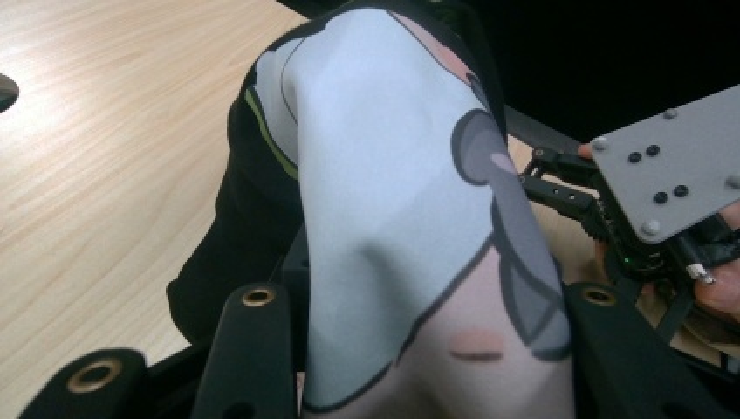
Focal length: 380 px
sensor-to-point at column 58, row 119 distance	249 mm
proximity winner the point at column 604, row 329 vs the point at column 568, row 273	the point at column 604, row 329
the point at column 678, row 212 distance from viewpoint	151 mm
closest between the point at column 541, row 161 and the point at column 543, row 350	the point at column 543, row 350
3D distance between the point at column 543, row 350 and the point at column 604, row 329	12 mm
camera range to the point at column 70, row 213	217 mm
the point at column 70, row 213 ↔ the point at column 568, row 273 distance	325 mm
